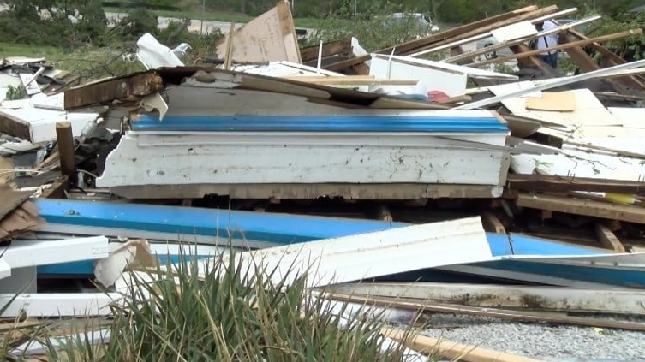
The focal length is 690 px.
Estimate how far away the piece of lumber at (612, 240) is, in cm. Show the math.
Endpoints: (597, 223), (621, 253)
Actual span ≈ 22.5 cm
Apparent span = √((621 − 597)² + (253 − 223)²) = 38 px
Distance from the camera = focal length × actual span ÷ apparent span = 690 × 22.5 ÷ 38 = 408.6 cm
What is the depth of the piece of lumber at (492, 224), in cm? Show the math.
Endpoints: (484, 212), (503, 234)
Actual span ≈ 17.6 cm
Apparent span = √((503 − 484)² + (234 − 212)²) = 29 px
Distance from the camera = focal length × actual span ÷ apparent span = 690 × 17.6 ÷ 29 = 418.8 cm
